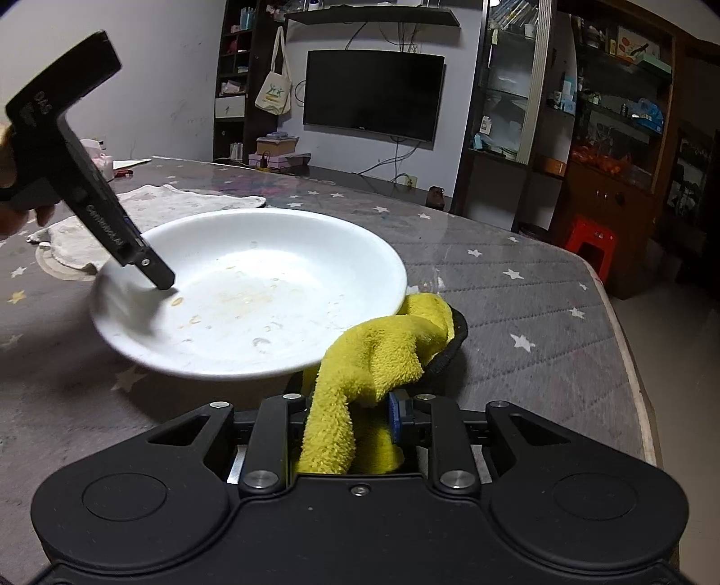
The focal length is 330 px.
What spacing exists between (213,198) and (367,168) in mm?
2067

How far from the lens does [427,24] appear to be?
167.0 centimetres

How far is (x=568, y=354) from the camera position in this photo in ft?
0.78

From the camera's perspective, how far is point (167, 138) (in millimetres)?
2003

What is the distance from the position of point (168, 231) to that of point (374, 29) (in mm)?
2446

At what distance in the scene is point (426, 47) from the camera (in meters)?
1.76

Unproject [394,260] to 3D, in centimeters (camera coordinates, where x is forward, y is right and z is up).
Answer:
(21.7, 2.3, 2.5)

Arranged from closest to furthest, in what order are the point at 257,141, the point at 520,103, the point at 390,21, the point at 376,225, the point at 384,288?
1. the point at 384,288
2. the point at 376,225
3. the point at 520,103
4. the point at 390,21
5. the point at 257,141

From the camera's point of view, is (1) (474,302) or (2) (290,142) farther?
(2) (290,142)

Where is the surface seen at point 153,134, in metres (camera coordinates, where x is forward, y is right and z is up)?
(1.888, -1.486, 1.180)

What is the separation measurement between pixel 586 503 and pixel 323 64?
8.847 feet

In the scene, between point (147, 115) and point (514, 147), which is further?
point (147, 115)

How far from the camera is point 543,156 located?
1.63 m

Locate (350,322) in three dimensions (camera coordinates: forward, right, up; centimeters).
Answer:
(21.2, -0.6, -1.5)

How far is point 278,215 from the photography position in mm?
298

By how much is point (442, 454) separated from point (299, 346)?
15.5 centimetres

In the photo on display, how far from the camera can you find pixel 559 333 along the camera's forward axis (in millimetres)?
264

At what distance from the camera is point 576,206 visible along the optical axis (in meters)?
1.76

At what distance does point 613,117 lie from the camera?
151.9cm

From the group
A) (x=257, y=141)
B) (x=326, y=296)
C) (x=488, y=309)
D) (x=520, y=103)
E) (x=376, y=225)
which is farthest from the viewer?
(x=257, y=141)

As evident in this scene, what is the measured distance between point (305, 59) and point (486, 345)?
2.71 metres

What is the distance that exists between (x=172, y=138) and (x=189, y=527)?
272.5 cm

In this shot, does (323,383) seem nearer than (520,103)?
Yes
